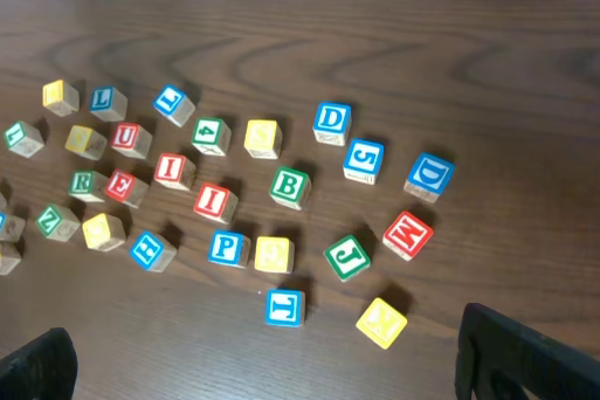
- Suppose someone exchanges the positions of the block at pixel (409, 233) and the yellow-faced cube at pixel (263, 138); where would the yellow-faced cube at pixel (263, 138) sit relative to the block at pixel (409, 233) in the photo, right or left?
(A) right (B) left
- A
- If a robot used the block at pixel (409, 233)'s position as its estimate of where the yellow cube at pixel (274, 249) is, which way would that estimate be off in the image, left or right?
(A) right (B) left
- A
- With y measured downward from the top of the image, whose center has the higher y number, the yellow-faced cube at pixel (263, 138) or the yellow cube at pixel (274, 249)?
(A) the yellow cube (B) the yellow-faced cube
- A
